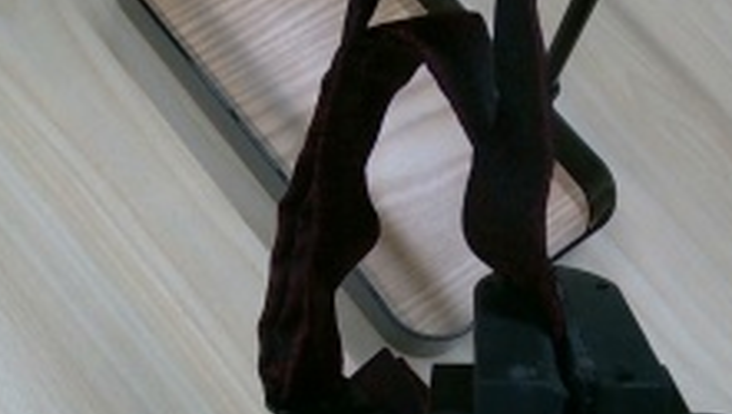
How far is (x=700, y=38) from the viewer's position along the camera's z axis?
32.6 cm

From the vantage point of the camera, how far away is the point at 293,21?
30.1 cm

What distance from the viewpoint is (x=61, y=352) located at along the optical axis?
0.817 ft

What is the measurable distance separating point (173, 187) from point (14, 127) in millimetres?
59

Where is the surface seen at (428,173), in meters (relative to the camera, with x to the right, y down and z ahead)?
(0.025, -0.012, 0.279)

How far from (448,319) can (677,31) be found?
0.18m

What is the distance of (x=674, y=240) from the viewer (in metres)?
0.28

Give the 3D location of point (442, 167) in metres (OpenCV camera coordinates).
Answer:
(0.030, -0.015, 0.280)

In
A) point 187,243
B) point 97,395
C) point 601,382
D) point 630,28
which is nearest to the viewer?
point 601,382

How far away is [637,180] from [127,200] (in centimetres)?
19.9

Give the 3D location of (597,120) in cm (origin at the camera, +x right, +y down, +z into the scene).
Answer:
(10.0, -3.7, 30.3)

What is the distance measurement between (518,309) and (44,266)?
21.1cm

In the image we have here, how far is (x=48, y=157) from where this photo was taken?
10.94 inches

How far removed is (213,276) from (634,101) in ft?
0.62

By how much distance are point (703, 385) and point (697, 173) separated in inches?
3.66

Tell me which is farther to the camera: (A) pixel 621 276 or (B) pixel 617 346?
(A) pixel 621 276

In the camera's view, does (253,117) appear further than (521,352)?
Yes

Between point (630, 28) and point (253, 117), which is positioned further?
point (630, 28)

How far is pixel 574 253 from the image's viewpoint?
0.28 m

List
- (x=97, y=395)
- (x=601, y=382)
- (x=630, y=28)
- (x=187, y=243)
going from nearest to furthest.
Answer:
(x=601, y=382) < (x=97, y=395) < (x=187, y=243) < (x=630, y=28)

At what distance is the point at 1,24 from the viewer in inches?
11.75

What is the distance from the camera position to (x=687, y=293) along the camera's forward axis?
0.27m

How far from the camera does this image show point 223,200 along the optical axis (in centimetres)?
27.5
